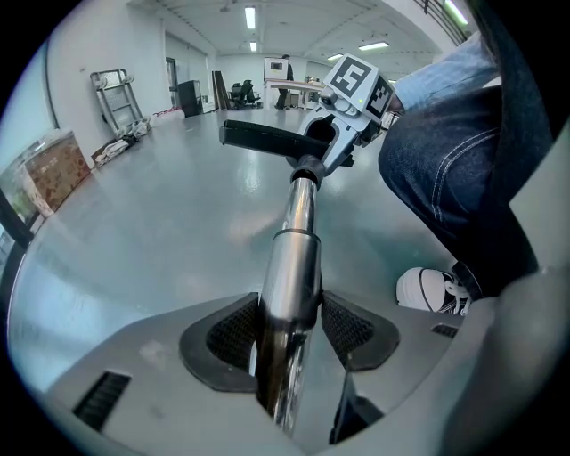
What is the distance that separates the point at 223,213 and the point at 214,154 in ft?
1.063

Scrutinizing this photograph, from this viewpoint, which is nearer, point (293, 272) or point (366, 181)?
point (293, 272)

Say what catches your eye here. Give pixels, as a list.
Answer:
- wand [298, 232]

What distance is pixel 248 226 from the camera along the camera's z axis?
0.732ft

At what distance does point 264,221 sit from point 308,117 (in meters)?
0.218

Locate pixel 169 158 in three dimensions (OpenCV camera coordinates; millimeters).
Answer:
(-471, -273, 397)

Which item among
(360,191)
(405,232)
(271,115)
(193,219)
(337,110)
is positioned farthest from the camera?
(271,115)

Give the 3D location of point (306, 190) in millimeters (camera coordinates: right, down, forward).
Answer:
(19, -37, 130)

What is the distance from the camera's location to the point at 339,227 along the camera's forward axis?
0.804 ft

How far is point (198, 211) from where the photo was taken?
23.4 cm

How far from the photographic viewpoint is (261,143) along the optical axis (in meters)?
0.166

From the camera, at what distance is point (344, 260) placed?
0.666 ft

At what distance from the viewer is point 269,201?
0.876 feet

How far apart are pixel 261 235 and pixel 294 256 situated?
0.126m

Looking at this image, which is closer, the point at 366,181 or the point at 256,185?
the point at 256,185

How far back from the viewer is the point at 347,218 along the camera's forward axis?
0.262 meters

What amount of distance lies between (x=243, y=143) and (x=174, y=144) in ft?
2.417

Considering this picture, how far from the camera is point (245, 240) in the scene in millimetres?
205
